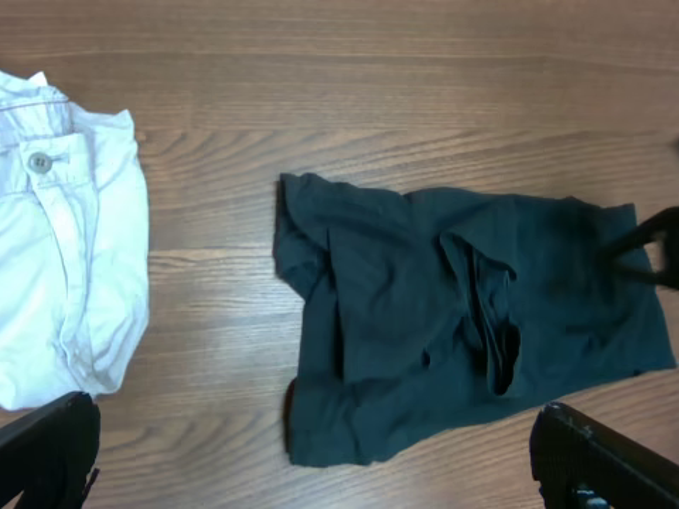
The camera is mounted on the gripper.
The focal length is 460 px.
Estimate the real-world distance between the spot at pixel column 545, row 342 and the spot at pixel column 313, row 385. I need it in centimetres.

25.6cm

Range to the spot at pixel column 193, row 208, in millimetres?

450mm

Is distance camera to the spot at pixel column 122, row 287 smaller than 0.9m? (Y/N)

Y

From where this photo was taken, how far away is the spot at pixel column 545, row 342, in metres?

0.500m

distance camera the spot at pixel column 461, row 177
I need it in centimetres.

53.3cm

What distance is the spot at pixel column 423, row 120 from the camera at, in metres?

0.533m

